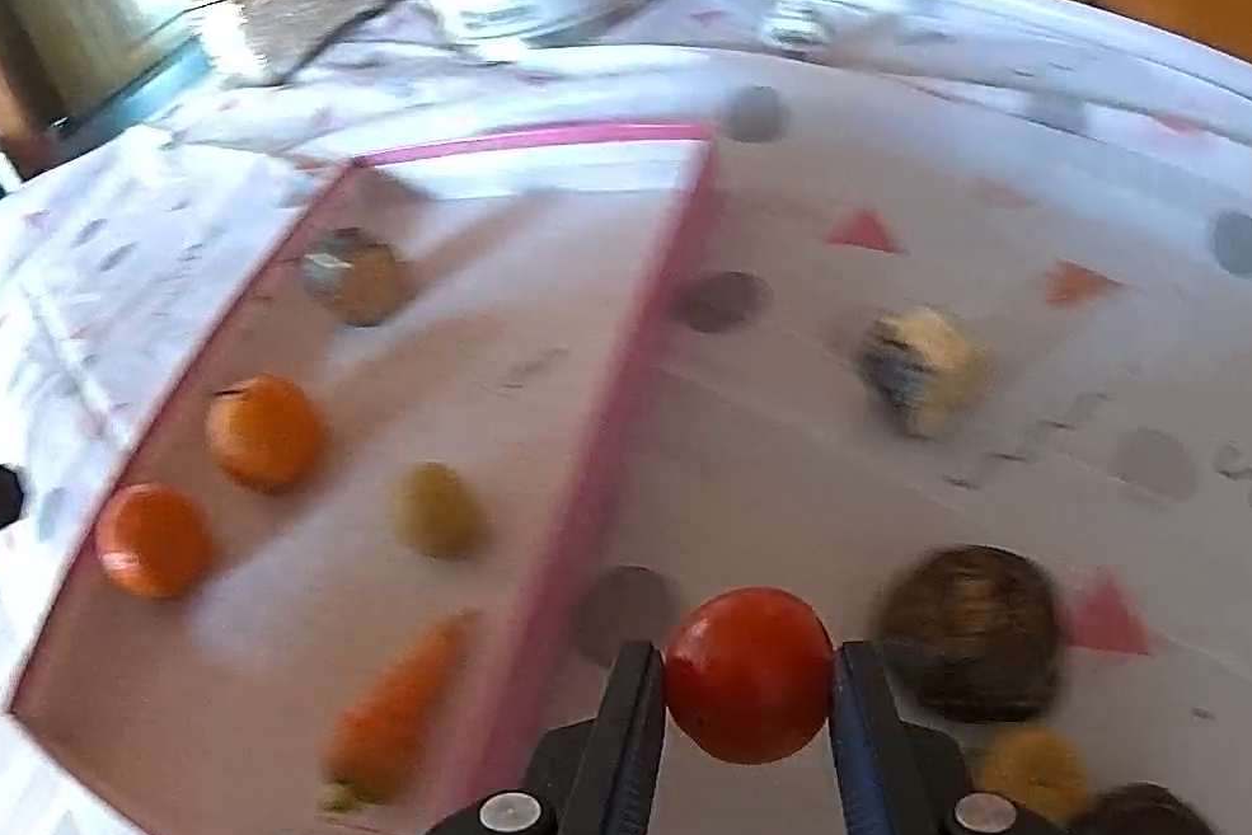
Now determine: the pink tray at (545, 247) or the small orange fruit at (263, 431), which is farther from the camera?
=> pink tray
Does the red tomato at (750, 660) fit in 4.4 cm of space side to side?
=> Yes.
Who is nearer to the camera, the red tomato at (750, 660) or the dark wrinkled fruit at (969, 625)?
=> red tomato
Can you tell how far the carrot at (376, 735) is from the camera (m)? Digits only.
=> 0.172
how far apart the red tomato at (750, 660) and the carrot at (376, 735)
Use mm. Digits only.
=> 119
